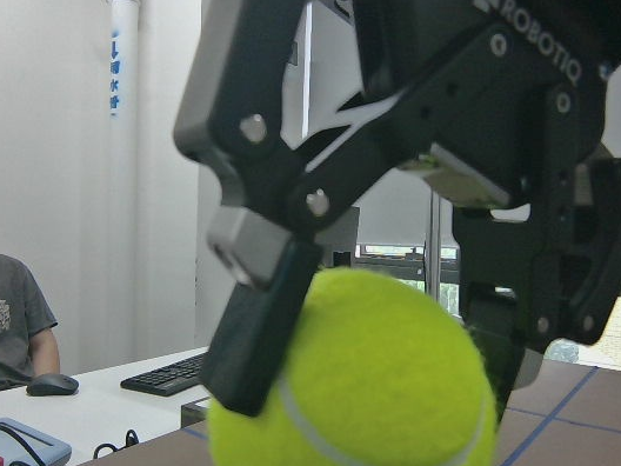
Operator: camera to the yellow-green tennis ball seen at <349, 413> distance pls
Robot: 0.12 m
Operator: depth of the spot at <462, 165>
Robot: 0.13 m
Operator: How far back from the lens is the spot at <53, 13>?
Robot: 2.57 m
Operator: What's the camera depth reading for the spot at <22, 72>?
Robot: 2.47 m
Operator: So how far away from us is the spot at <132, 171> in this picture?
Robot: 2.58 m
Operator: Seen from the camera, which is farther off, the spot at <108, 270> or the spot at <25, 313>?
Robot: the spot at <108, 270>
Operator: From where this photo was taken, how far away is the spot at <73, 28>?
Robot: 2.64 m
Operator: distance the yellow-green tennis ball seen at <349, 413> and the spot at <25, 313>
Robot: 1.78 m
